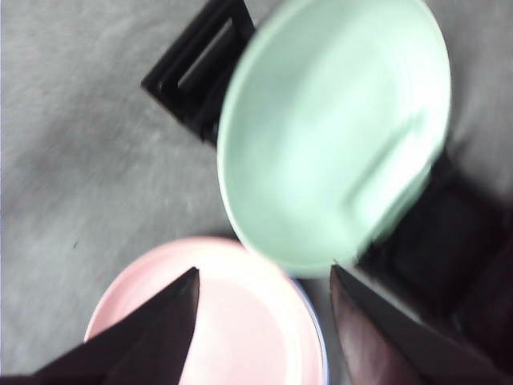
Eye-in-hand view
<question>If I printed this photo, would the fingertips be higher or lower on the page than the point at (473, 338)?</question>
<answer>Higher</answer>
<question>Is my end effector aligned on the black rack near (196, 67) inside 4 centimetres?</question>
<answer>No</answer>
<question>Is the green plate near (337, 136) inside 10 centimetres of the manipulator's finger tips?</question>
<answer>No</answer>
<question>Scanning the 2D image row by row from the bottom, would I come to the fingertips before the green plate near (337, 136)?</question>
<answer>Yes</answer>
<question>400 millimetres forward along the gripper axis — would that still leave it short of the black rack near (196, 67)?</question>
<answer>No</answer>
